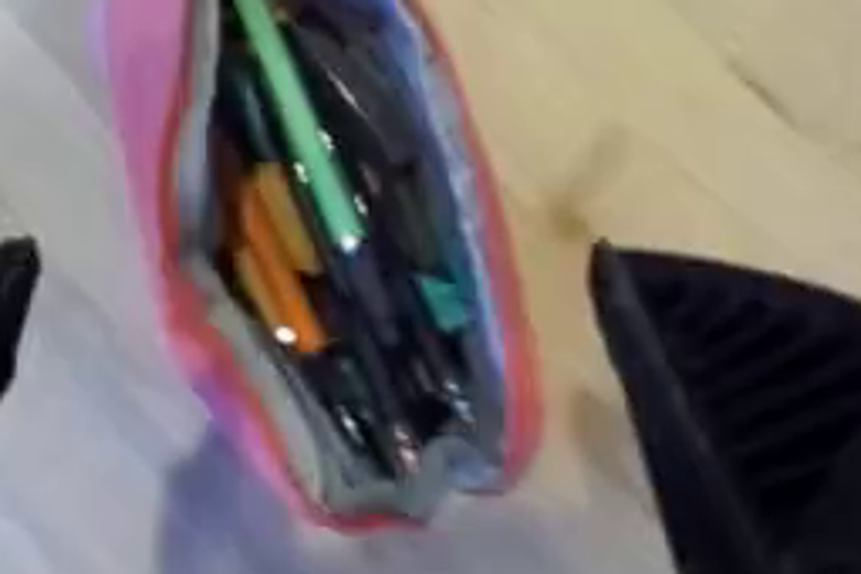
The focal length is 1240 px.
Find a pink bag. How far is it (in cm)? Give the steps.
Position in the image: (163, 1)
Edges: (143, 230), (477, 143)
Apparent size = √((477 − 143)² + (230 − 143)²) = 345 px
Real size ≈ 9.9 cm
Distance from the camera = focal length × real size / apparent size = 1240 × 9.9 / 345 = 35.6 cm
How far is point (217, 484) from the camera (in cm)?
42.2
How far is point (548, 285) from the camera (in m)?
0.430
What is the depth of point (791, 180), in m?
0.432
